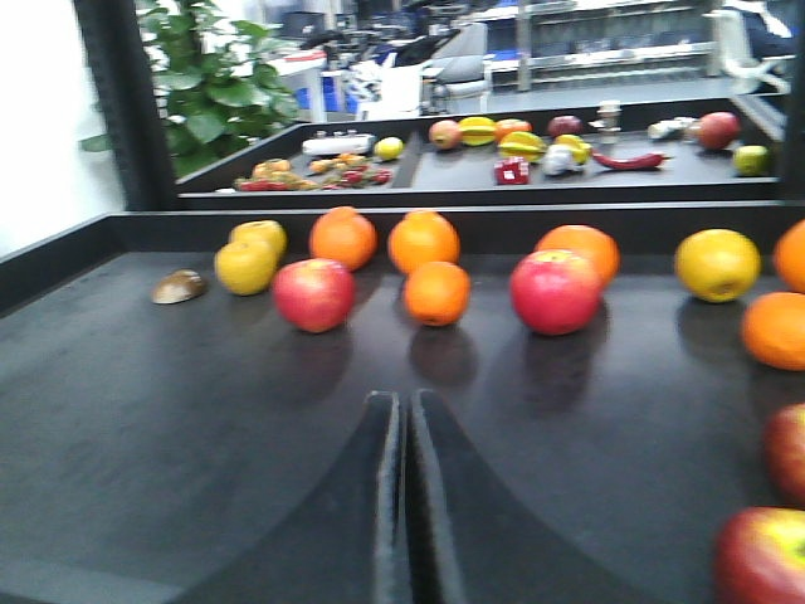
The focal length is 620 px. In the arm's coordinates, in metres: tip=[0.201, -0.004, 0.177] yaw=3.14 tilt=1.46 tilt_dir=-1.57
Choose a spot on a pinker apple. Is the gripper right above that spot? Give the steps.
Pinker apple: pixel (784, 434)
Going straight down, the gripper lands: below the image
Gap right in the image ≈ 0.247 m
Gap up in the image ≈ 0.224 m
Image right, in the arm's axes = (cos(yaw), sin(yaw)) = (cos(3.14), sin(3.14)) = (-1.000, 0.002)
Image up, in the arm's axes = (-sin(yaw), cos(yaw)) = (-0.002, -1.000)
Move = gap right · image right + gap up · image up = 0.247 · (-1.000, 0.002) + 0.224 · (-0.002, -1.000) = (-0.247, -0.224) m
Target = tip + move = (0.201, -0.004) + (-0.247, -0.224) = (-0.046, -0.228) m
Length of the move = √((-0.247)² + (-0.224)²) = 0.333 m
Lined up (within 0.02 m)? 0.333 ≥ 0.02, so no
